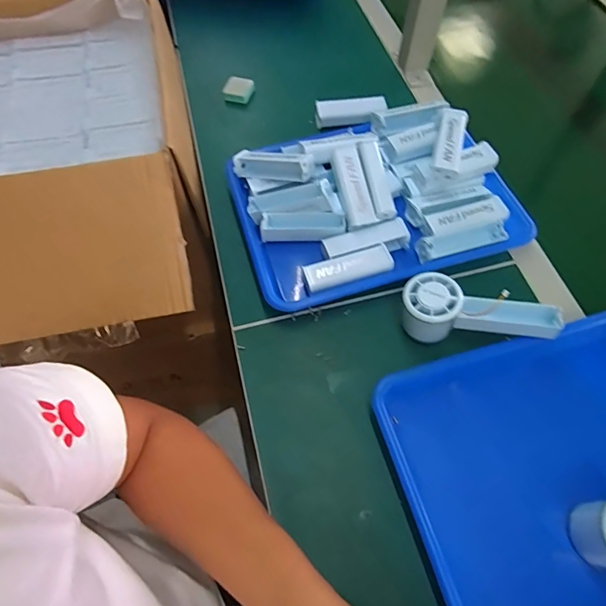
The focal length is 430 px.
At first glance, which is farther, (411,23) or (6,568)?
(411,23)

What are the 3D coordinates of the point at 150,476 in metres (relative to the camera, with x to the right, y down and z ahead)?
(-0.122, 0.138, 0.338)

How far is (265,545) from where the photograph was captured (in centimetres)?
30.9

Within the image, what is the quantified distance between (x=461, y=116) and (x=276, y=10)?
56.6 cm

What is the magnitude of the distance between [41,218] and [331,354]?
33.6 centimetres

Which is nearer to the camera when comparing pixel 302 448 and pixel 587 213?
pixel 302 448

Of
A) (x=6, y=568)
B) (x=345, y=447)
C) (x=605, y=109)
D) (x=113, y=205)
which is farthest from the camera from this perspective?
(x=605, y=109)

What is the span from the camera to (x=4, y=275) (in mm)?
436

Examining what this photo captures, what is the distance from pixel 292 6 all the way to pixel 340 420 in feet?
2.754

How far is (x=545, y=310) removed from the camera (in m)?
0.428

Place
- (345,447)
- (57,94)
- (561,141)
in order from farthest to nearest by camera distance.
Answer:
1. (561,141)
2. (57,94)
3. (345,447)

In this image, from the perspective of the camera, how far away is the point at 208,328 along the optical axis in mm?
813

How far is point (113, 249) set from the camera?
0.461 metres

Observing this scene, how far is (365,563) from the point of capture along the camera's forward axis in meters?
0.372

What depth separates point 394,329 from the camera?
0.473 meters

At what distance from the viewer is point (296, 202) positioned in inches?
20.06

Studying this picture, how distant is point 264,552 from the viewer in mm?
308

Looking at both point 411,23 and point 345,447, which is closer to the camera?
point 345,447

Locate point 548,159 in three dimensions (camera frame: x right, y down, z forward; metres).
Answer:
(0.619, -0.361, 1.076)

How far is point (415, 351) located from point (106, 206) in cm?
36.7

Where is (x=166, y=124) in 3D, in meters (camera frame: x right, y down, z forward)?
(-0.159, -0.208, 0.497)

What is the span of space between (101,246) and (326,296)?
0.249 metres

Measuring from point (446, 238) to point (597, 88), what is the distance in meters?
0.744
